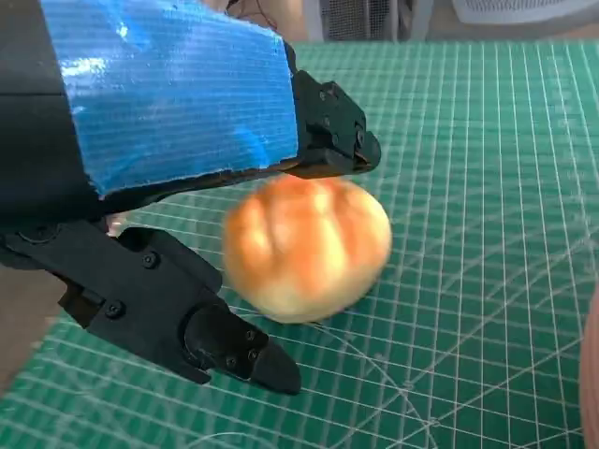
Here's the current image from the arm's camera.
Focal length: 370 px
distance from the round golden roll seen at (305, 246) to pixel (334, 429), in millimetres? Roughly 76 millimetres.
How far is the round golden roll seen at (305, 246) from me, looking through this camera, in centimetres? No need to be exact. 15 centimetres from the camera.
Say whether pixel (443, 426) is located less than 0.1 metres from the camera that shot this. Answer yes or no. no
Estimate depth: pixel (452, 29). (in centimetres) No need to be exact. 68 centimetres or so.
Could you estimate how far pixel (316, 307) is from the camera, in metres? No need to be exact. Around 0.15 metres.
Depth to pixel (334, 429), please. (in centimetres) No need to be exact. 15 centimetres from the camera.
